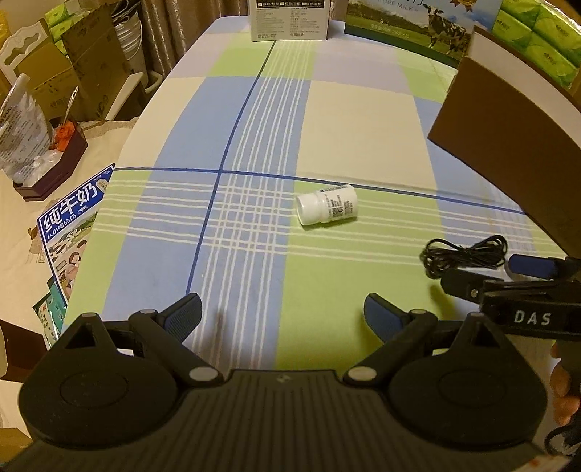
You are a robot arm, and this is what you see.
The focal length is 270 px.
Prompt: The brown cardboard box near (508, 145) is how far from the milk carton case near (410, 21)? Answer in a sentence.
Response: The distance separating the milk carton case and the brown cardboard box near (508, 145) is roughly 0.316 m.

Prompt: How about the white pill bottle, does it exceed 0.04 m across?
Response: No

Prompt: Now determine: the milk leaflet or the milk carton case, which is farther from the camera? Answer in a sentence.
Response: Of the milk leaflet and the milk carton case, the one with the larger depth is the milk leaflet.

Prompt: which one closer to camera, the white product box near (290, 18) or the brown cardboard box near (508, 145)? Answer in a sentence.
Response: Out of the white product box near (290, 18) and the brown cardboard box near (508, 145), closest to the camera is the brown cardboard box.

Prompt: Next, the distance between the white pill bottle near (326, 210) and the milk leaflet near (69, 225). Answer in a sentence.
Response: The distance from the white pill bottle to the milk leaflet is 0.486 m.

